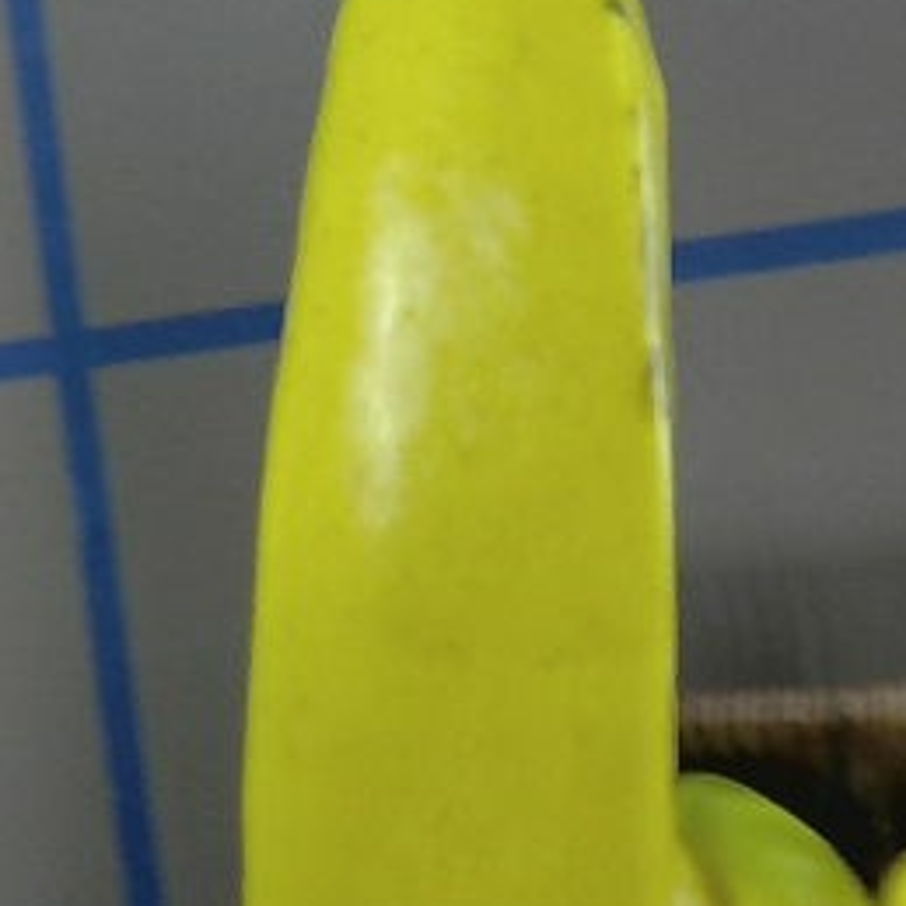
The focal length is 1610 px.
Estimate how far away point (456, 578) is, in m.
0.11
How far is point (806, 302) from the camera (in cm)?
38.0
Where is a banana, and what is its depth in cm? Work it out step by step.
Location: (459, 694)
Opposite edges: (267, 458), (669, 458)
Size in the image = 669 − 267 = 402 px
Physical size ≈ 3.0 cm
Distance from the camera = focal length × physical size ÷ size in the image = 1610 × 3.0 ÷ 402 = 12.0 cm
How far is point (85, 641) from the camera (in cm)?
41.0
